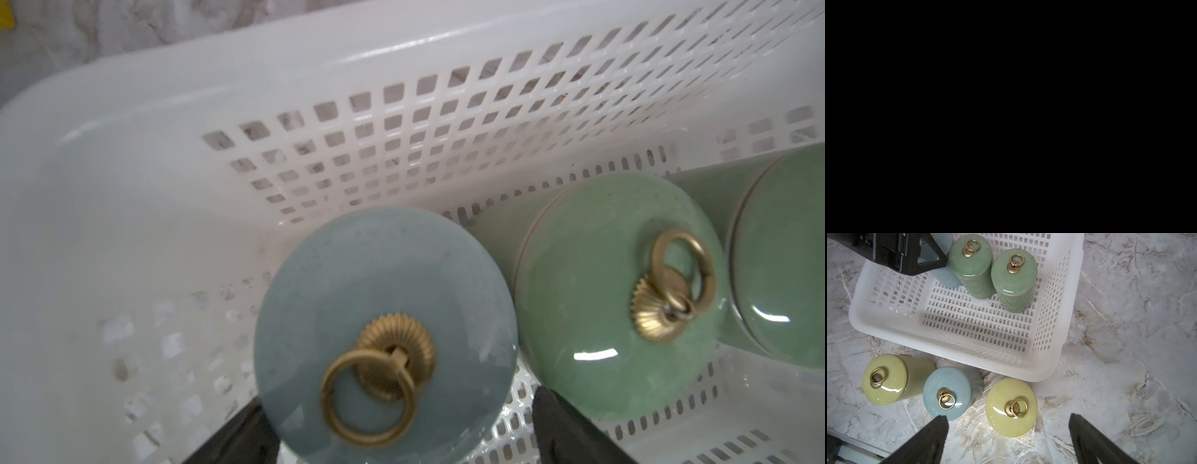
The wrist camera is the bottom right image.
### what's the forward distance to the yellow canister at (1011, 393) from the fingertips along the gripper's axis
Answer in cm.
8.1 centimetres

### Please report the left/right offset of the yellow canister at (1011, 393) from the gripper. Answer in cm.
Right: 0.2 centimetres

